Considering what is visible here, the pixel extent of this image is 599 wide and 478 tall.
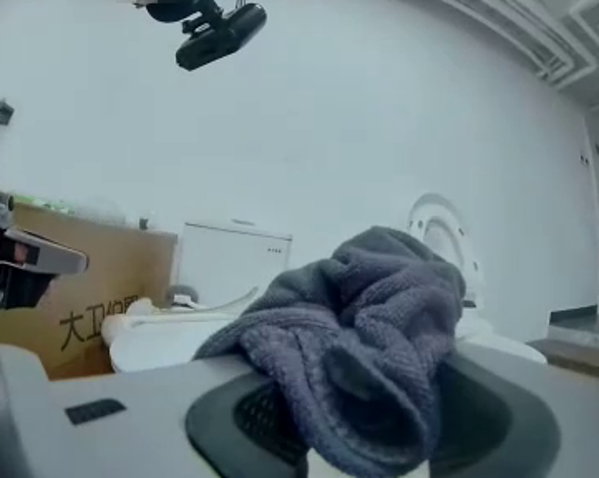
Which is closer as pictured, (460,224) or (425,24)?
(460,224)

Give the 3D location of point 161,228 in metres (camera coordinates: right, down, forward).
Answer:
(-0.566, -0.036, 1.017)

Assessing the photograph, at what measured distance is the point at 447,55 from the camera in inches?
46.43

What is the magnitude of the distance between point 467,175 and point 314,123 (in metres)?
0.88

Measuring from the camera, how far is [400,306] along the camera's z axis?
3.18 inches

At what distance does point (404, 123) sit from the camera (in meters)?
1.12

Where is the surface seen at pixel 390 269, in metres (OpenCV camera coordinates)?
(0.035, 0.012, 0.091)

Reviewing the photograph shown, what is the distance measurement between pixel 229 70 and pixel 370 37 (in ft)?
2.71

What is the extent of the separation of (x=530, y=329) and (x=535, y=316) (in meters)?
0.10

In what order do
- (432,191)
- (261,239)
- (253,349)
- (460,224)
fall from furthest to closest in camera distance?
(432,191)
(460,224)
(261,239)
(253,349)

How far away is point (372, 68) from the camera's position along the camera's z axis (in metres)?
1.13

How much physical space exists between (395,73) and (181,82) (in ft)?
3.66

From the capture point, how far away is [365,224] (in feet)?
3.53

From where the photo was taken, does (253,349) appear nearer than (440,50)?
Yes

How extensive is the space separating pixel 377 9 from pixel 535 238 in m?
1.87

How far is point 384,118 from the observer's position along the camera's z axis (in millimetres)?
1114

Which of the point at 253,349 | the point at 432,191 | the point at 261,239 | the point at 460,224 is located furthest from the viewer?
the point at 432,191

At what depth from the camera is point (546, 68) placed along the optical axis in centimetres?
114.3

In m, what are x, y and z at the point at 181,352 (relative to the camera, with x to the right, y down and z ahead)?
(-0.249, 0.231, 0.501)

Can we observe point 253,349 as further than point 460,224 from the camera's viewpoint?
No

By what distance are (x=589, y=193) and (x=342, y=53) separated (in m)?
2.44

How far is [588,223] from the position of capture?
1199 millimetres

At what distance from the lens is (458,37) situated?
1203 millimetres
